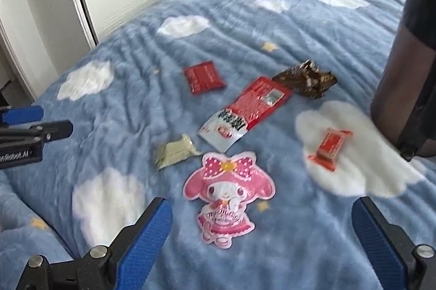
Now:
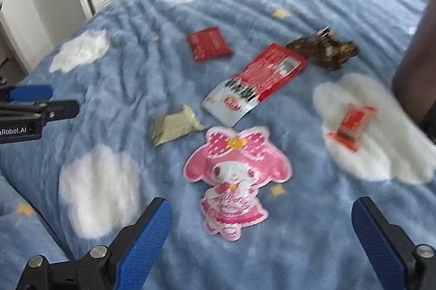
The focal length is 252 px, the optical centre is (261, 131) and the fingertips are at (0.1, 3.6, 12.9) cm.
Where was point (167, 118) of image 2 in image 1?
[168, 145]
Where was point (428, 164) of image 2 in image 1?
[400, 179]
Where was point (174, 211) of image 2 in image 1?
[175, 224]
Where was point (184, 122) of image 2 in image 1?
[183, 149]
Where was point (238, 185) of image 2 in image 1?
[229, 202]
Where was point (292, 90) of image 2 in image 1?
[277, 118]
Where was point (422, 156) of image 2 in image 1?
[395, 172]
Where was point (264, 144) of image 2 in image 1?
[252, 166]
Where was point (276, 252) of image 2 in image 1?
[262, 257]
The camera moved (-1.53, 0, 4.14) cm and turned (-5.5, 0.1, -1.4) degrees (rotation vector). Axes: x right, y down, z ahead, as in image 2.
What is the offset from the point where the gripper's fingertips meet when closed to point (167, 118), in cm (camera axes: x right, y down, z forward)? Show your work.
In image 1: (168, 145)
Lens distortion: small
Corrected for the turn = (168, 145) rotated by (5.5, -0.1, 1.4) degrees = (168, 119)
Disparity in x = 168 - 167 = 1 px, too small to triangulate
Estimated depth ≈ 26.2 cm
Right of the camera ≈ -10.3 cm
Down from the camera ≈ -1.4 cm
From the fingertips = (right, down, depth) - fingertips = (-10.3, -1.4, 26.2) - (0.1, 3.6, 12.9) = (-10.4, -5.0, 13.3) cm
Is that point where the fingertips would close? no
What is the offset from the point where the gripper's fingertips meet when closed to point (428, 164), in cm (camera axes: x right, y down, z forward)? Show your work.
In image 1: (400, 179)
Lens distortion: too large to triangulate
Estimated depth ≈ 22.6 cm
Right of the camera ≈ 17.9 cm
Down from the camera ≈ 3.7 cm
From the fingertips = (right, down, depth) - fingertips = (17.9, 3.7, 22.6) - (0.1, 3.6, 12.9) = (17.8, 0.1, 9.7) cm
Is that point where the fingertips would close? no
